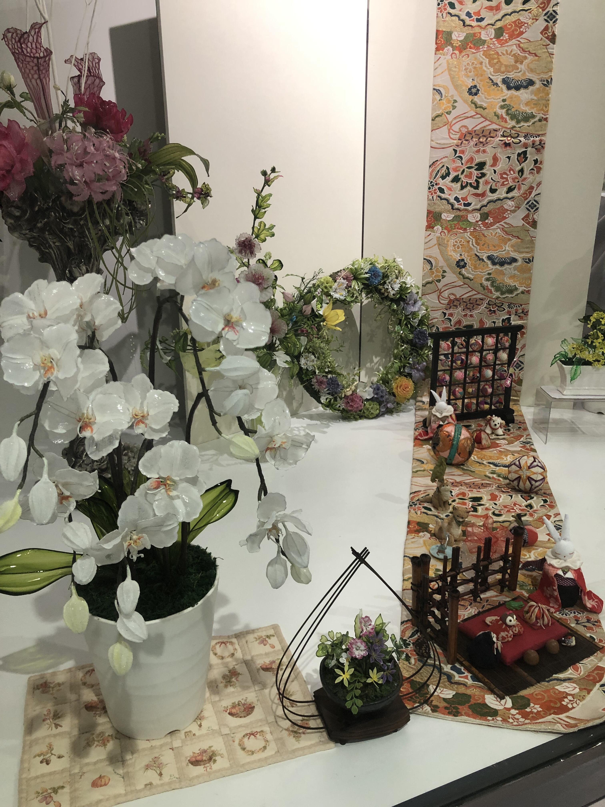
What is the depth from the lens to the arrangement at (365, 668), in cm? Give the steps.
Opposite edges: (360, 610), (360, 712)
Real size across the view ≈ 13.0 cm
Size in the image = 712 - 610 = 102 px
Focal length ≈ 650 px
Distance = focal length · real size / size in the image = 650 · 13.0 / 102 = 82.8 cm
